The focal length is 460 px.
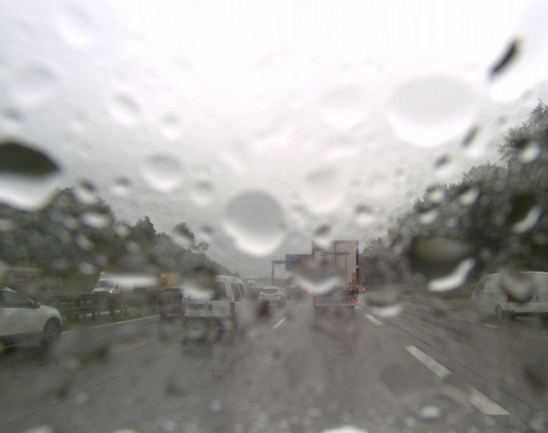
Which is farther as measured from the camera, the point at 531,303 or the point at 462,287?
the point at 462,287

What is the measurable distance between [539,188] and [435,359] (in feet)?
156

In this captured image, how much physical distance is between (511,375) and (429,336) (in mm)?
5537

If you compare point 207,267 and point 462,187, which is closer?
point 207,267

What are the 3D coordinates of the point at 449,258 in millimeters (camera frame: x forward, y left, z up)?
(76570, -31289, -7336)

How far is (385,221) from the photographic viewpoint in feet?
79.8

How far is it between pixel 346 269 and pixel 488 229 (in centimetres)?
4618

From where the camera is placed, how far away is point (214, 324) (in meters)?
14.0

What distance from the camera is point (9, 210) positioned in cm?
7903

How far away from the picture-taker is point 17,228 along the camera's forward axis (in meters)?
78.9

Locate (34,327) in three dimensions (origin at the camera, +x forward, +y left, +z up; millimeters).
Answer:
(11553, 5730, -2732)

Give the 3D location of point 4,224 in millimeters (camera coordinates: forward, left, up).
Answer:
(77584, 41474, -1882)

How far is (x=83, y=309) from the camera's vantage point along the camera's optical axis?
2003 centimetres

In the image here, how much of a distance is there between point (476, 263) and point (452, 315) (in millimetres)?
49870

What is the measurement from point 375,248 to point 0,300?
1812 centimetres

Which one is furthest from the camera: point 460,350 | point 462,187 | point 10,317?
point 462,187

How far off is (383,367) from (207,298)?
7.55 meters

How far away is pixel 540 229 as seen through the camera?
152ft

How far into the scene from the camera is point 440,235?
64598 mm

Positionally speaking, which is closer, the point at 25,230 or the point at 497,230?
the point at 497,230

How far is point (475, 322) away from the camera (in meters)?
16.7

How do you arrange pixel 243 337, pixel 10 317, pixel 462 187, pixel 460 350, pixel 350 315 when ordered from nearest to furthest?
pixel 460 350, pixel 10 317, pixel 243 337, pixel 350 315, pixel 462 187

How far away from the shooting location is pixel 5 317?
1063cm
